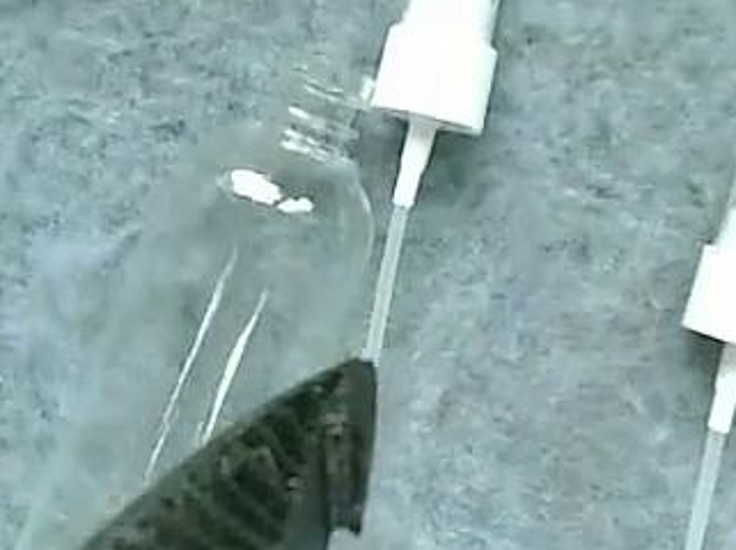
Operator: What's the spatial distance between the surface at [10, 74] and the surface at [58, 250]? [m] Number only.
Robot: 0.04
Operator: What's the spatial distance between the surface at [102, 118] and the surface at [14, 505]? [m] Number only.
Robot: 0.09
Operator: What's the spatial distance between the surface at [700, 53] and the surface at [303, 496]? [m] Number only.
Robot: 0.14
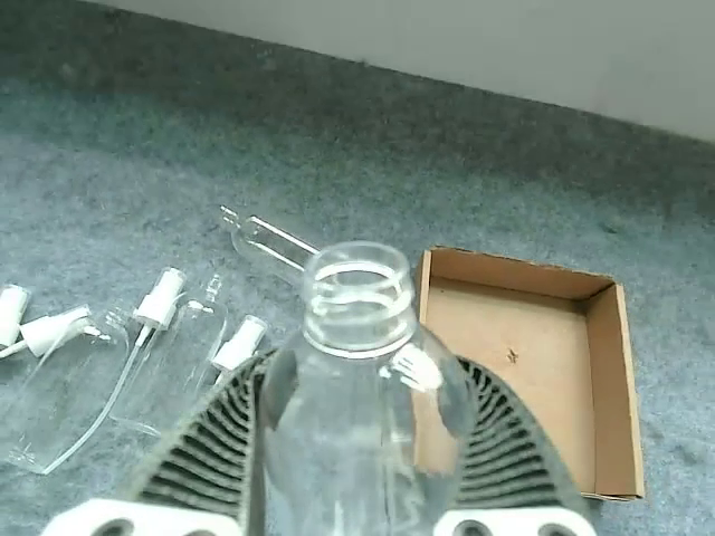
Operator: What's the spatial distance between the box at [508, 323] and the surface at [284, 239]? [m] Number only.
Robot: 0.19
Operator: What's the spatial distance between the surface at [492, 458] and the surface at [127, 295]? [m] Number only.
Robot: 0.34
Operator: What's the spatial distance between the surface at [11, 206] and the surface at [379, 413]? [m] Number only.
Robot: 0.40
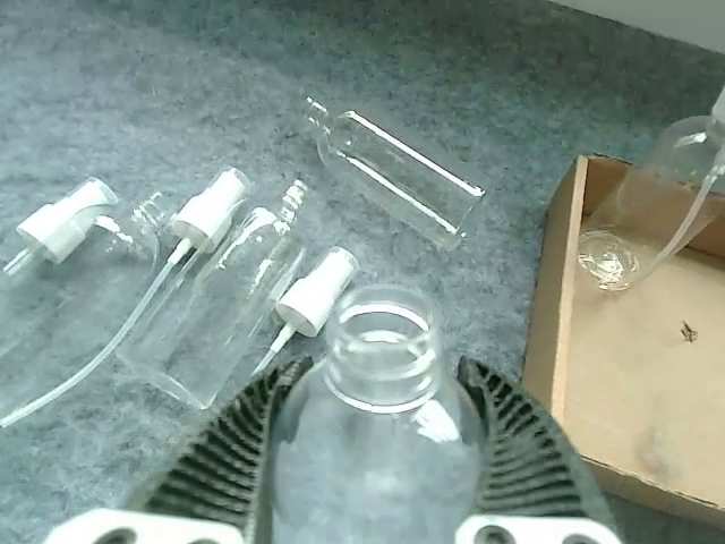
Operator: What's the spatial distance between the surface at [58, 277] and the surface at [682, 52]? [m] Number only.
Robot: 0.44
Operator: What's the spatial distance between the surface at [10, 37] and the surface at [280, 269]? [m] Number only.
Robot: 0.24
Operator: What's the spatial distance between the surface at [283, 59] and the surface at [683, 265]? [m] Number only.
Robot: 0.27
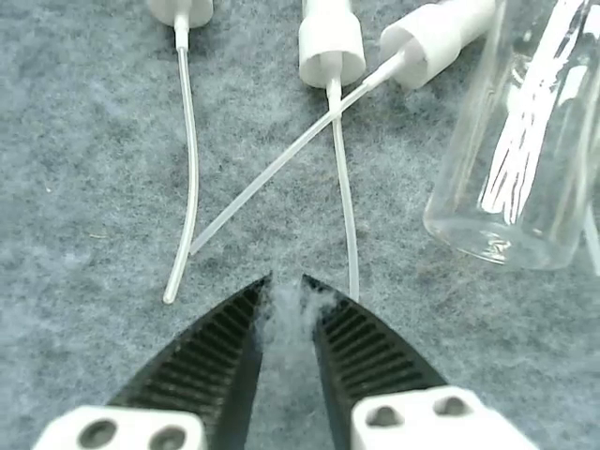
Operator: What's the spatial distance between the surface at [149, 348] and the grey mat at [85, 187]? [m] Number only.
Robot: 0.06
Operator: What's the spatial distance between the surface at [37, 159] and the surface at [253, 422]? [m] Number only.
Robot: 0.12
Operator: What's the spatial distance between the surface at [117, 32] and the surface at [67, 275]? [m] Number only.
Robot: 0.10
